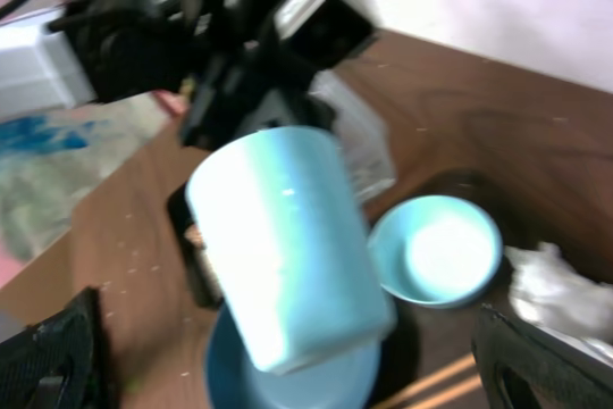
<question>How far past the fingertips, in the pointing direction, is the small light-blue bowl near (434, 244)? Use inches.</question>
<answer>11.2 in.</answer>
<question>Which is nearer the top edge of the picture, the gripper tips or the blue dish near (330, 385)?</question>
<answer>The gripper tips.</answer>
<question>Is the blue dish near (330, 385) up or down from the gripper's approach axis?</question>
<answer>Down.</answer>
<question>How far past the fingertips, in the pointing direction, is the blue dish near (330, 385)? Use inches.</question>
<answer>7.6 in.</answer>
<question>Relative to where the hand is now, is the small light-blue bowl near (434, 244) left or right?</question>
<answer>Right.</answer>
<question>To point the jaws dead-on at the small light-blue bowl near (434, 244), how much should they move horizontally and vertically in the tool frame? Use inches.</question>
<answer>6.4 in right, 5.6 in down.</answer>
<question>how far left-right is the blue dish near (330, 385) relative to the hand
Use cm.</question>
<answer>4.4 cm right.</answer>
